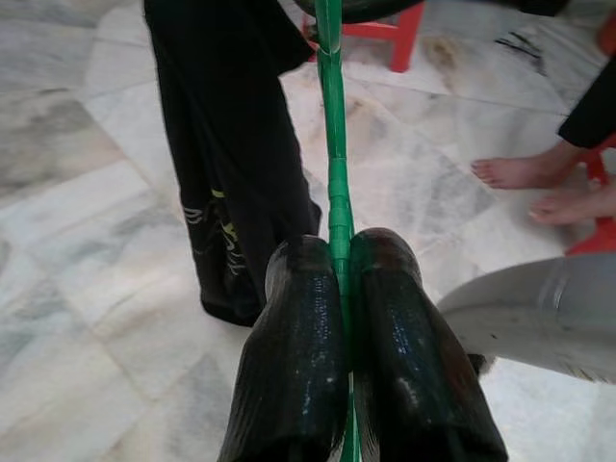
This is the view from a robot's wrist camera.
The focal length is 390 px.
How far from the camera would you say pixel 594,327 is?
0.271 m
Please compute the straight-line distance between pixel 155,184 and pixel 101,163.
0.147 m
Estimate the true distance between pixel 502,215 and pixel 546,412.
0.473 m
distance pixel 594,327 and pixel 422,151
0.880 m
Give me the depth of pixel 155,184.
0.941 m
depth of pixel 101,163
0.950 m
